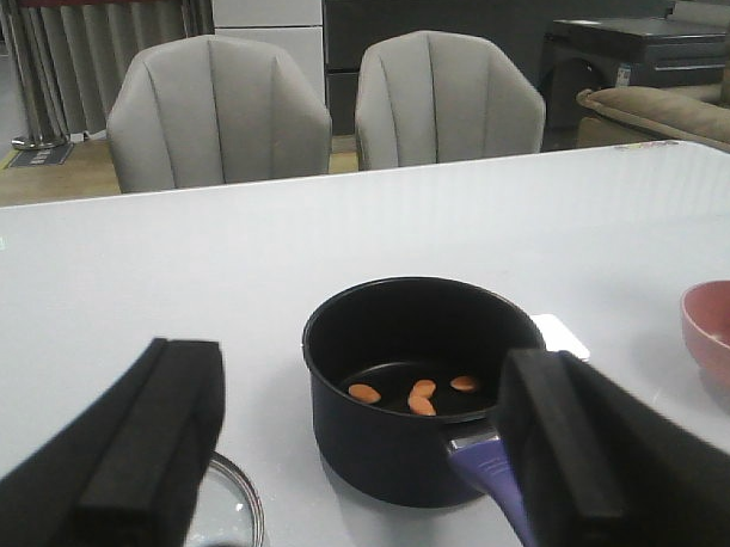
Compute the norm of the vector from the point at (575,228) to the point at (256,215). (in centimetres) Just the number. -> 44
How far from the point at (636,137) is the point at (80,454), in centimetres? Just the number. -> 197
Check which of the point at (80,454) and the point at (575,228) is farther from the camera. -> point at (575,228)
How far are the point at (140,411) and the point at (614,206) from each other, in centimetres? Just the number. -> 86
Depth to the point at (614,206), please. (in centimetres) Just the number. -> 85
How far from the camera would you say the point at (636,137) is, in centimetres? Just the number. -> 180
I want the one farther from the camera, the point at (256,215) or the point at (140,411). -> point at (256,215)
How far does the point at (600,380) lie from the point of view of this shot, in centimetres? Just the number. -> 9
